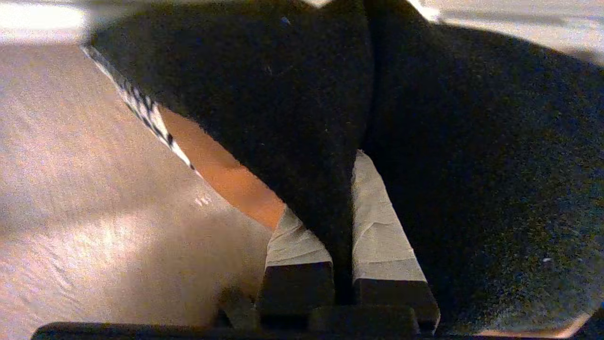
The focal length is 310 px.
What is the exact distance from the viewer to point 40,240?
375mm

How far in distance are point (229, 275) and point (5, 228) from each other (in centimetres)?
35.0

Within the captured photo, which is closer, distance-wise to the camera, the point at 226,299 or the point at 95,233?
the point at 95,233

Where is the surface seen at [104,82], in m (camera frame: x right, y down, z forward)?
(-0.245, -0.112, 0.369)

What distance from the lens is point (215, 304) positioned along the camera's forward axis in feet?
1.96

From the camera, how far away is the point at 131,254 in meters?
0.46

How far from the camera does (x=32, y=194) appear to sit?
1.171ft

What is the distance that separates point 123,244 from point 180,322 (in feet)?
0.65

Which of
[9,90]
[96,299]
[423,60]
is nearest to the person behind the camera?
[423,60]

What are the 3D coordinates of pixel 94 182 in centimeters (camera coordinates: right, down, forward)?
(-27.7, 1.2, 39.8)

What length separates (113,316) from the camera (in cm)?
47.0

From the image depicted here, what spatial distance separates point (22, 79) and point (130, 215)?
0.21 meters

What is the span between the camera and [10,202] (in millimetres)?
346

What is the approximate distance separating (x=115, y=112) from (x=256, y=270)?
41.4 cm

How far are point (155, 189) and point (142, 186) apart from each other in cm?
1.9

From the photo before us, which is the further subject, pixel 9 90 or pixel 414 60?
pixel 9 90

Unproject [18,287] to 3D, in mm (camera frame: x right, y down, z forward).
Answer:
(-357, 142, 376)

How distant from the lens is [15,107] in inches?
12.75

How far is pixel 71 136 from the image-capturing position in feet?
1.20

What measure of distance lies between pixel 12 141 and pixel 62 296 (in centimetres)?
21.9

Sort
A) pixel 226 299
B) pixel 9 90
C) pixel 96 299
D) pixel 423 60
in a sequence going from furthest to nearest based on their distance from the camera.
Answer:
pixel 226 299, pixel 96 299, pixel 9 90, pixel 423 60

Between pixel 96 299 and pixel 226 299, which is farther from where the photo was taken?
pixel 226 299

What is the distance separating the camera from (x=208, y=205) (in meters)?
0.53
